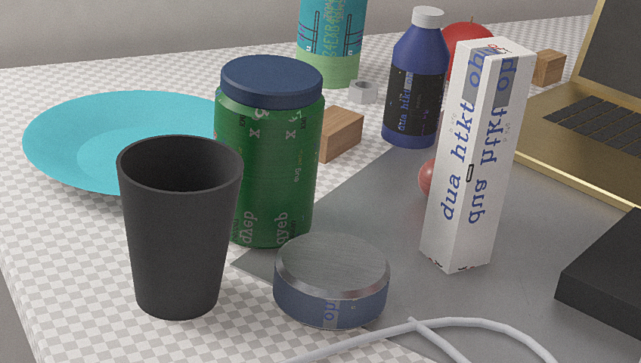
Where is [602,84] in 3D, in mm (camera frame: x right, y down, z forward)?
(338, -116, 1054)

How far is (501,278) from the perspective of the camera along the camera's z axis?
2.314 ft

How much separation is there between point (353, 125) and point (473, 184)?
233 mm

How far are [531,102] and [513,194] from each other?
21.1 cm

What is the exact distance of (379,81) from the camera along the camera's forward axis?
105.4 centimetres

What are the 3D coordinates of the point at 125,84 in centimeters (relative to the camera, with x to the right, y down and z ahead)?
(-21.5, -10.7, 97.2)

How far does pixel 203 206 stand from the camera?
1.864ft

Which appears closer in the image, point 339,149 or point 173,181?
point 173,181

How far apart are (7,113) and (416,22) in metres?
0.417

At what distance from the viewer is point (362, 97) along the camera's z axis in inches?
38.68

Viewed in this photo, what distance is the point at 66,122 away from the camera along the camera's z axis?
33.19 inches

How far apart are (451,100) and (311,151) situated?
0.114m

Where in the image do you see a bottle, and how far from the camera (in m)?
(416,82), 0.861 m

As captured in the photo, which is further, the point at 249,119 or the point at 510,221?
the point at 510,221

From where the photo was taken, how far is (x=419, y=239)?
2.445 feet

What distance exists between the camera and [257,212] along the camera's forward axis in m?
0.684

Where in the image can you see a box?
[475,150]

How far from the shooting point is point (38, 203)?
29.07 inches

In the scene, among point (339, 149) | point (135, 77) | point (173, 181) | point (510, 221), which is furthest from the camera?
point (135, 77)
